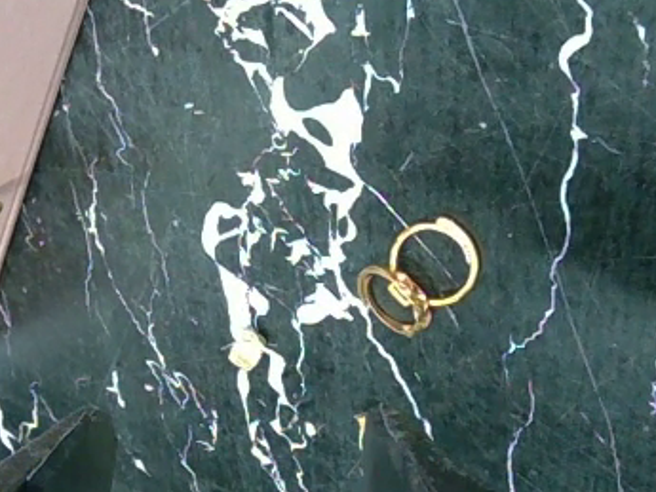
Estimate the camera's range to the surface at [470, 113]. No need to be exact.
19 cm
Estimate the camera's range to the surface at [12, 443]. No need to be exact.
38 cm
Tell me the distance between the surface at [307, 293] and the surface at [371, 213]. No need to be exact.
4 cm
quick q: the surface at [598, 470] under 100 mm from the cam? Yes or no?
no
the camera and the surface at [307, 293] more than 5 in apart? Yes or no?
yes
